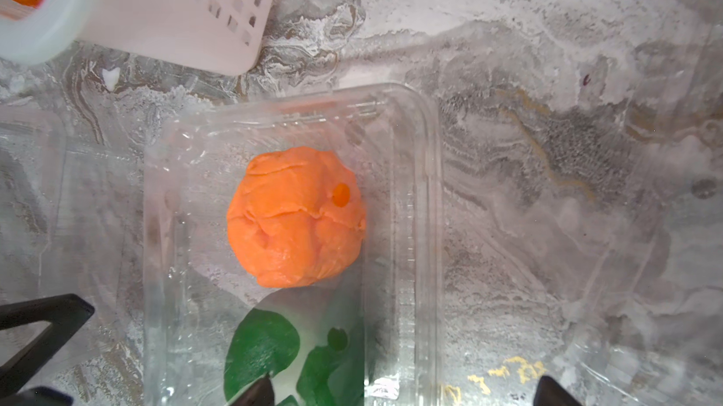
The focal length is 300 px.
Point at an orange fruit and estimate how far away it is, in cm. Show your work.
Pixel: (297, 219)
Edges: (286, 150), (306, 285)
Size in the image = sqrt((306 - 286)**2 + (285 - 150)**2) = 136 px
Physical size ~ 5.8 cm
Distance from the camera = focal length * physical size / size in the image = 300 * 5.8 / 136 = 12.8 cm
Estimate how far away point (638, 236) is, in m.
0.138
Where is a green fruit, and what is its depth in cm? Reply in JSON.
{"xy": [255, 351], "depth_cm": 13.0}
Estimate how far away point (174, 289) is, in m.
0.221
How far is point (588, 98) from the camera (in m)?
0.144
